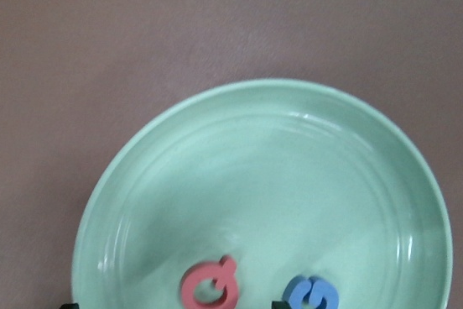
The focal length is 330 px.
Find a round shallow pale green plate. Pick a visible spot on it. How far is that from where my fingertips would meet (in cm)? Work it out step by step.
Where the fingertips would meet: at (175, 307), depth ≈ 16.4 cm
Round shallow pale green plate: at (285, 175), depth ≈ 18.2 cm
Forward = object depth - fingertip depth = 18.2 - 16.4 = 1.8 cm
Right of the fingertips ≈ 6.0 cm
Down from the fingertips ≈ -6.7 cm
Straight-line distance = √(forward² + right² + down²) = √(1.8² + 6.0² + (-6.7)²) = 9.2 cm
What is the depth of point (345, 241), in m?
0.189
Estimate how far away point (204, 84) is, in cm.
17.8
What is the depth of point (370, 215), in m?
0.188
